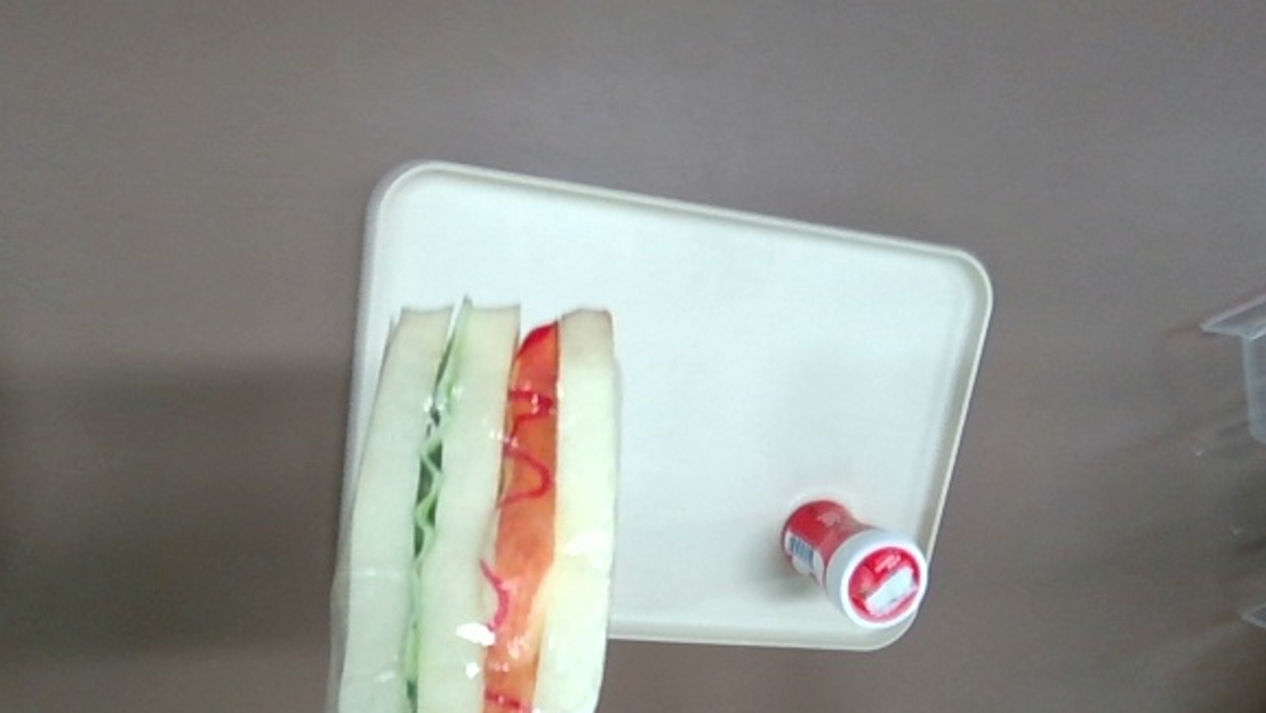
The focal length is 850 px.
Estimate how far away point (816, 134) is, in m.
0.496
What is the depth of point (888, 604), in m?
0.505
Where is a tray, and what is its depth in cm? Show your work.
Position in the image: (801, 357)
Endpoints: (616, 637), (689, 204)
Apparent size = sqrt((689 - 616)^2 + (637 - 204)^2) = 439 px
Real size: about 27.3 cm
Distance from the camera = focal length * real size / apparent size = 850 * 27.3 / 439 = 52.9 cm
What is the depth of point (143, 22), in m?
0.422
